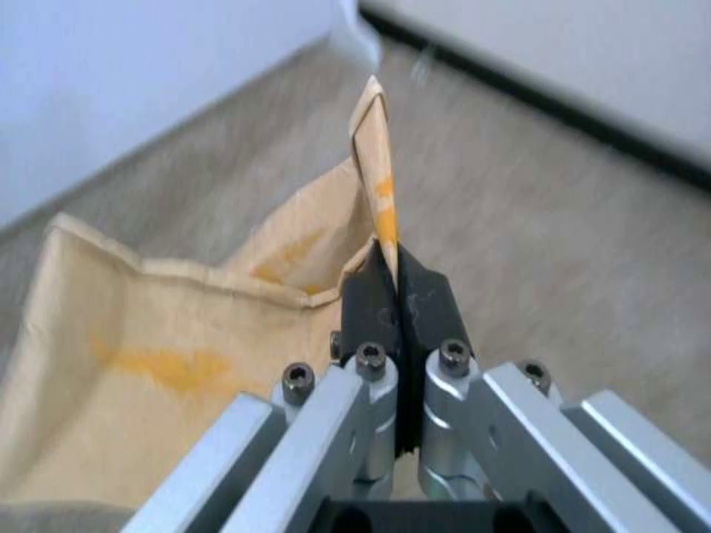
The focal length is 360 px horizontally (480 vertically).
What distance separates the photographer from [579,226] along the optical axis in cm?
59.5

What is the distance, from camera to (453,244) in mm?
545

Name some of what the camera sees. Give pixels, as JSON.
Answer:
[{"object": "brown paper bag", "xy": [148, 311]}]

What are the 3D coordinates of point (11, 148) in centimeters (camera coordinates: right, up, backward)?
(-41.9, 10.8, -43.1)

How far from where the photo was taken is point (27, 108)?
42.8 centimetres

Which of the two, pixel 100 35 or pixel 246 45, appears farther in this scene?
pixel 246 45

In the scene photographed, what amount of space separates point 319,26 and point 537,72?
0.46m

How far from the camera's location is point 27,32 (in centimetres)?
40.4

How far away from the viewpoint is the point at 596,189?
0.65m

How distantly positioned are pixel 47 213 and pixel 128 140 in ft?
0.42

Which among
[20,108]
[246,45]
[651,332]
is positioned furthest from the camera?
[246,45]

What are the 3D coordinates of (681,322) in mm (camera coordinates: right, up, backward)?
(465, -60, -514)

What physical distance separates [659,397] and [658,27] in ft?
1.49

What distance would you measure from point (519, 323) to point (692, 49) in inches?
18.07

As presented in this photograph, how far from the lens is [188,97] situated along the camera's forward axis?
593mm

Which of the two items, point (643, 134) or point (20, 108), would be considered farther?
point (643, 134)

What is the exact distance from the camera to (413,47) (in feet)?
2.75

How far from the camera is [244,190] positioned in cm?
55.8
